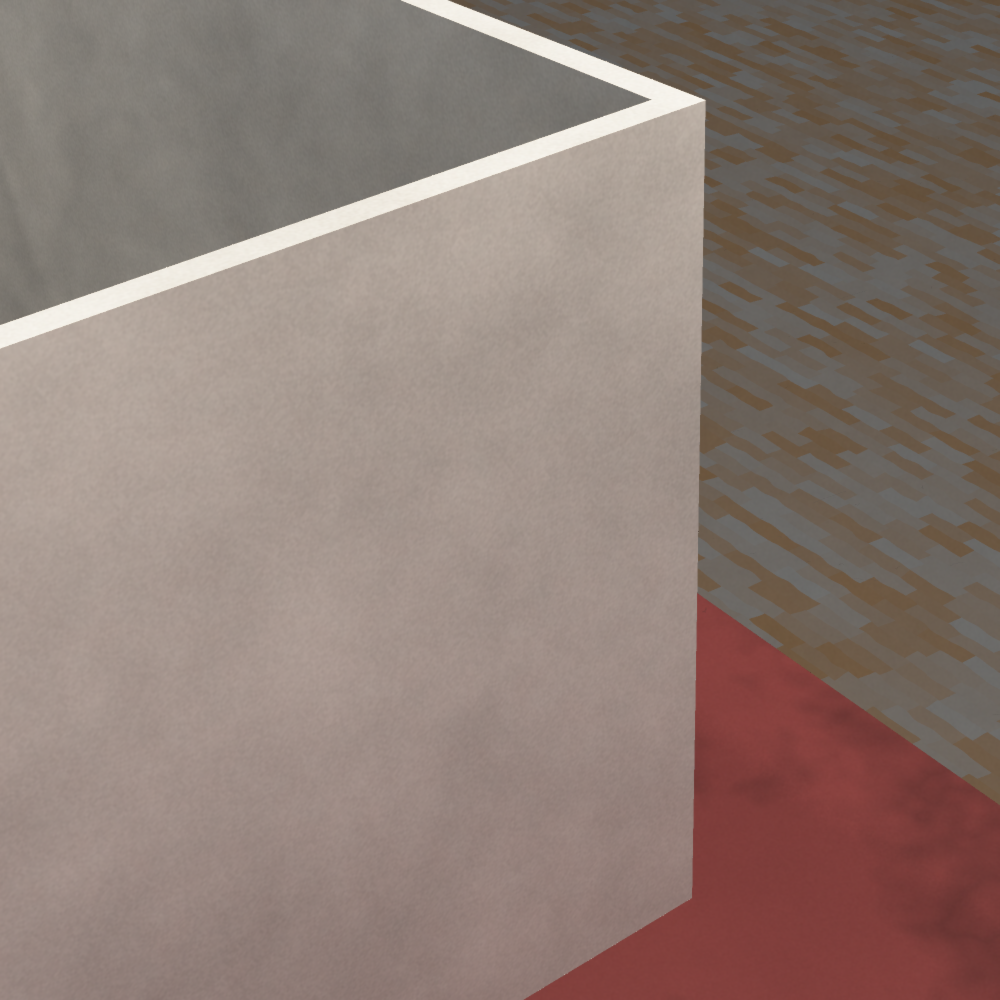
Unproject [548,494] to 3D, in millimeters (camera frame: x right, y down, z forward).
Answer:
(8, -1, 382)

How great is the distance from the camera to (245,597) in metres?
0.346

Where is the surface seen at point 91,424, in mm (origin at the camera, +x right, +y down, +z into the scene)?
(-57, -10, 315)

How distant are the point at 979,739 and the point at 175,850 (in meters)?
1.710

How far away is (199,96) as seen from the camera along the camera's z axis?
0.487 m

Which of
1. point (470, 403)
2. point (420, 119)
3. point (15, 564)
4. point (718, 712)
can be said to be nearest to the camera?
point (15, 564)

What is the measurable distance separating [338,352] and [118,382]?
3.8 cm

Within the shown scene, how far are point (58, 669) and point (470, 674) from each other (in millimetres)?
83

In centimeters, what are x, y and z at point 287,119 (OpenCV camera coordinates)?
(-4.3, -7.7, 46.1)

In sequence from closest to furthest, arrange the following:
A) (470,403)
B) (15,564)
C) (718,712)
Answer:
(15,564) → (470,403) → (718,712)

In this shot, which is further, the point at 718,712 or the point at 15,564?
the point at 718,712

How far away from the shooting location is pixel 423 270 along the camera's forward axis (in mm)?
344

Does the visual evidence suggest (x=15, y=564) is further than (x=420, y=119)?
No

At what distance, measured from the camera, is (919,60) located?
341.4 cm

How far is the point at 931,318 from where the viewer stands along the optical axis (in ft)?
8.818

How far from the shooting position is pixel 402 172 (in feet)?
1.427

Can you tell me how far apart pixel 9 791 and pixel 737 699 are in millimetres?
221

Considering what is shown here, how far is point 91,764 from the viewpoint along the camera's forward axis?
340 millimetres

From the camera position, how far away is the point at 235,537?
1.117ft

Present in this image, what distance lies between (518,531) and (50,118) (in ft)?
0.734

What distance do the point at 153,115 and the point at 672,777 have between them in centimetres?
19.1

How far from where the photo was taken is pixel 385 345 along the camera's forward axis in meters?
0.345

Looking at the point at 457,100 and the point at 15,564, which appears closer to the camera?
the point at 15,564
